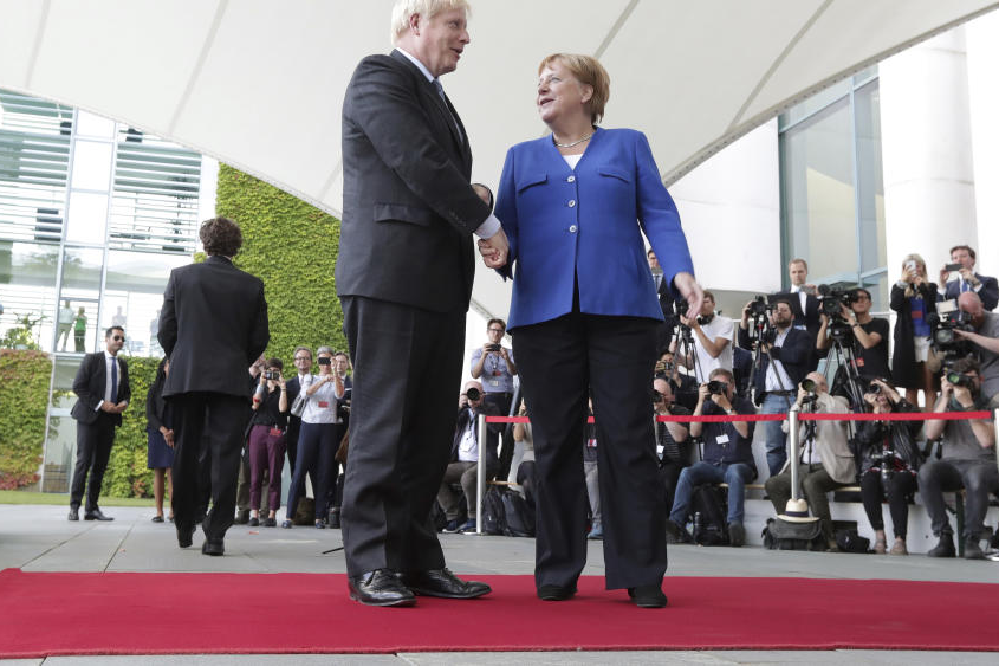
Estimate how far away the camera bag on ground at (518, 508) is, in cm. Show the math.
Opposite edges: (516, 490), (521, 536)
Actual size ~ 36.3 cm
Apparent size = sqrt((521 - 516)**2 + (536 - 490)**2) = 46 px
Focal length ~ 1040 px
Distance from the camera = focal length * actual size / apparent size = 1040 * 36.3 / 46 = 820.7 cm
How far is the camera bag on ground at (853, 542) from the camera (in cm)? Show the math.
Opposite edges: (837, 541), (870, 541)
Actual size ~ 21.0 cm
Apparent size = 870 - 837 = 33 px
Distance from the camera = focal length * actual size / apparent size = 1040 * 21.0 / 33 = 661.8 cm
